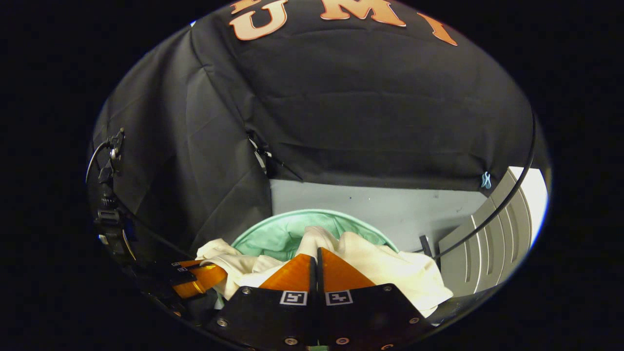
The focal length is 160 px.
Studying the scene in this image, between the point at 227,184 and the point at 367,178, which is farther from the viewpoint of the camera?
the point at 367,178

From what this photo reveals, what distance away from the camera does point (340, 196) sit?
95.4 cm

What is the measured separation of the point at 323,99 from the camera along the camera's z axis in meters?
0.633

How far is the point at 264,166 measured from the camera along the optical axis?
1.014 m

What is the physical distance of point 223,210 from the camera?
75.6 centimetres

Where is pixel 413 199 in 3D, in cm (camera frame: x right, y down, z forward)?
(62.9, 14.3, 83.8)

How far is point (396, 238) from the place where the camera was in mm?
714

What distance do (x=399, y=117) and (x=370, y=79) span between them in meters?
0.240

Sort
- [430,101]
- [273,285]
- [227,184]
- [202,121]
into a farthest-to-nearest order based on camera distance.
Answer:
[227,184] > [202,121] > [430,101] > [273,285]

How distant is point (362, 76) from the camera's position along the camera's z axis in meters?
0.499

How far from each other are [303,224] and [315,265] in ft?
0.877

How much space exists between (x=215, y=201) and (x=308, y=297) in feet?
2.747

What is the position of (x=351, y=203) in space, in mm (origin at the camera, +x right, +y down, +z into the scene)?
(226, 166, 915)

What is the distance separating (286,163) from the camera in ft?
3.208

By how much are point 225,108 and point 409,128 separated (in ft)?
3.173

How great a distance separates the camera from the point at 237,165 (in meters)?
0.784

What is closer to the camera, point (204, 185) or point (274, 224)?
point (274, 224)

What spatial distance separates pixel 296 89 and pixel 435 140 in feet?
2.484

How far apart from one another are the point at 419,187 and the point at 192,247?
1.436 meters

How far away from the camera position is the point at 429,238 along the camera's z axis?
0.641m

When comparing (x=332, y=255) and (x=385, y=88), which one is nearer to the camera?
(x=332, y=255)

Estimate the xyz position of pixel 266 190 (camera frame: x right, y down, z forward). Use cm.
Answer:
(-30.0, 8.3, 95.4)

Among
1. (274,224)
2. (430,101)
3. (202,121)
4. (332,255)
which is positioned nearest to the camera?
(332,255)
